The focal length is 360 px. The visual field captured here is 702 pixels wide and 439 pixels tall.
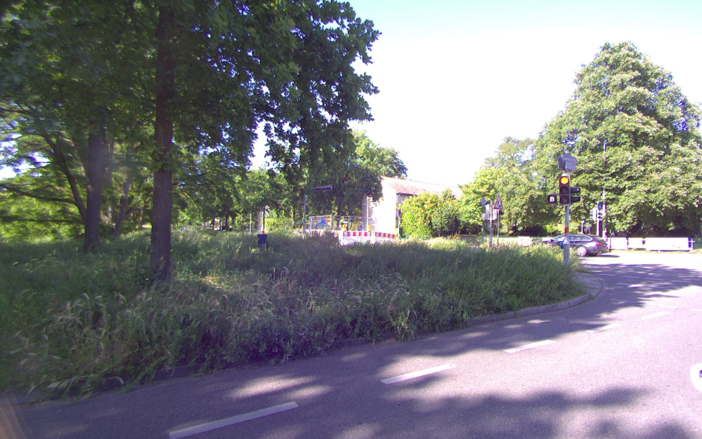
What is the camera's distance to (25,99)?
632 cm

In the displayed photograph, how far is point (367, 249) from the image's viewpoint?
8906mm

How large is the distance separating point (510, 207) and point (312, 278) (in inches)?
1180

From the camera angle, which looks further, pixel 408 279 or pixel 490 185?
pixel 490 185

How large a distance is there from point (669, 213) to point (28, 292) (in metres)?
41.3

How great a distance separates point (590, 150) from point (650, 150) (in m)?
3.76

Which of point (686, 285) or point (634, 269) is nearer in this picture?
point (686, 285)

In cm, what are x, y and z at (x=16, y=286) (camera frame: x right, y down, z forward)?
(-416, 80, 457)

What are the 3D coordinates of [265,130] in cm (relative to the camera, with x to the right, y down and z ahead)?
(-177, -177, 758)

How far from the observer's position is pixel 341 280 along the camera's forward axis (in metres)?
6.47

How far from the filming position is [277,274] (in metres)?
6.96

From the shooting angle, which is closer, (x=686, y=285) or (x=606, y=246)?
(x=686, y=285)

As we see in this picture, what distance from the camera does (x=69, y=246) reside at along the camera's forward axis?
44.1 ft

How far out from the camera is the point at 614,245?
2344cm

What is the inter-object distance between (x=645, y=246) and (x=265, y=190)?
33.7 metres

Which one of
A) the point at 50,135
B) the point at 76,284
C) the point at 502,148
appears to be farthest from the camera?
the point at 502,148

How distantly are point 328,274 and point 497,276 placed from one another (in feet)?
11.3

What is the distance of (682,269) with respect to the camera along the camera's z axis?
45.1 feet

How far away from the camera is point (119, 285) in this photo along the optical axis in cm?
551

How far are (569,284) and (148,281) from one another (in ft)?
29.1

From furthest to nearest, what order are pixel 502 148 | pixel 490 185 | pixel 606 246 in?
pixel 502 148
pixel 490 185
pixel 606 246

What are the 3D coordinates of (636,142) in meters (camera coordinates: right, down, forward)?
(21.76, -5.66, 27.59)

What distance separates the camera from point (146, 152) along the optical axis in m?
5.39
